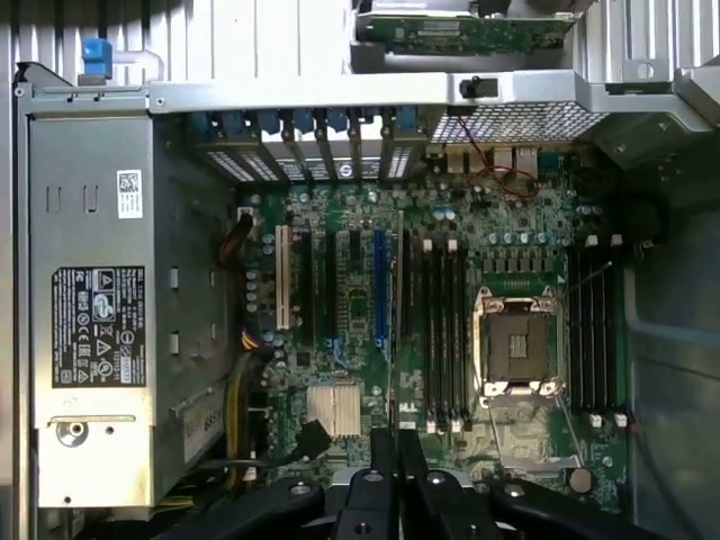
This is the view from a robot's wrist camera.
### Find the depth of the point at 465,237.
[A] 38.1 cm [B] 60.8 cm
[A] 38.1 cm

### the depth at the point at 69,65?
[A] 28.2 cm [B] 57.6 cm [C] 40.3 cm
[C] 40.3 cm

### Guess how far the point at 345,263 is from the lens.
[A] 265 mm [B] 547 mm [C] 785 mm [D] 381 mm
[D] 381 mm

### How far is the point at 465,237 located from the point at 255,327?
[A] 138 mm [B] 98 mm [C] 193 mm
[C] 193 mm

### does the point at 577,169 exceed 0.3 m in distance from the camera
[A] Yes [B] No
[A] Yes

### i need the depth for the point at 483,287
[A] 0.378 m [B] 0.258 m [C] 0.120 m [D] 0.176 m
[A] 0.378 m

